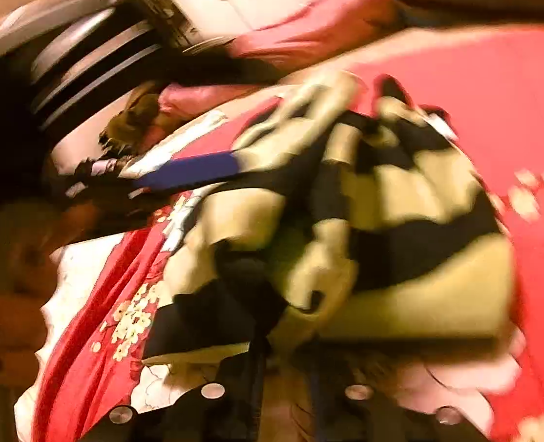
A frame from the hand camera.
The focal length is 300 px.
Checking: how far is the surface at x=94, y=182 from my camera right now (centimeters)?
13.1

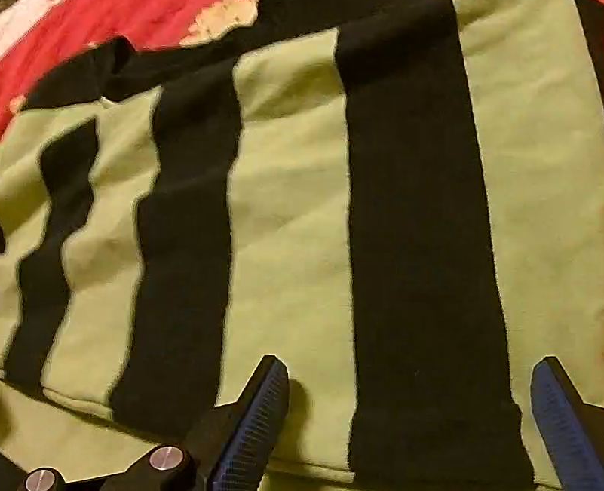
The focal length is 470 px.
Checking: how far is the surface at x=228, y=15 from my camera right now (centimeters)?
26.2

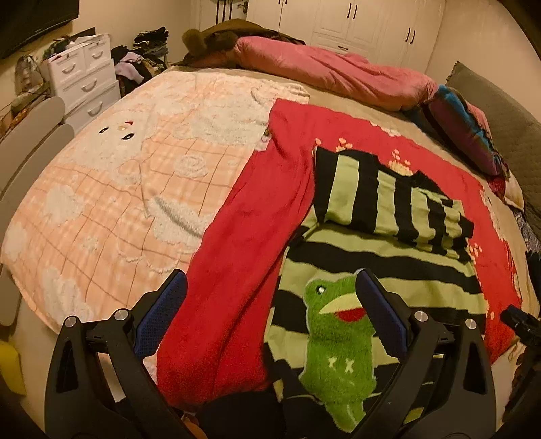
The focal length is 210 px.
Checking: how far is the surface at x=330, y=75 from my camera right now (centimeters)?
68.3

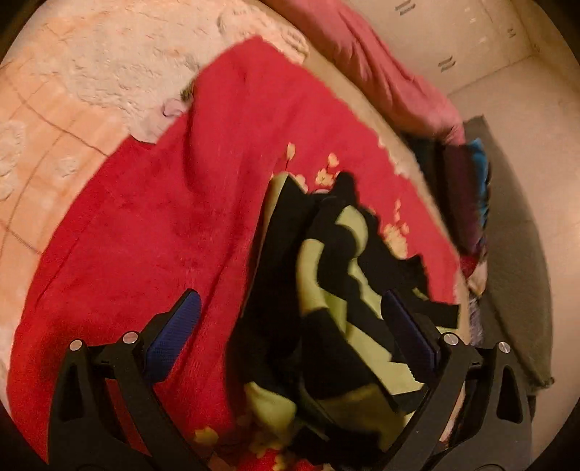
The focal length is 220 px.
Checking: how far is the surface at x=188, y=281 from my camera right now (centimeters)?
11.7

